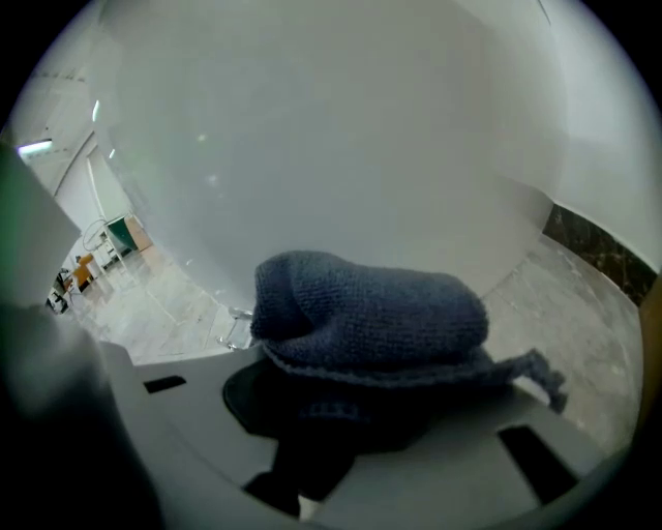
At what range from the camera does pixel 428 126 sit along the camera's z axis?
331mm

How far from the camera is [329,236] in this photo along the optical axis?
541 millimetres

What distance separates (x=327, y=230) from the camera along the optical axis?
53.2 cm

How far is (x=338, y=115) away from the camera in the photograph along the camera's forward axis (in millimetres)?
360
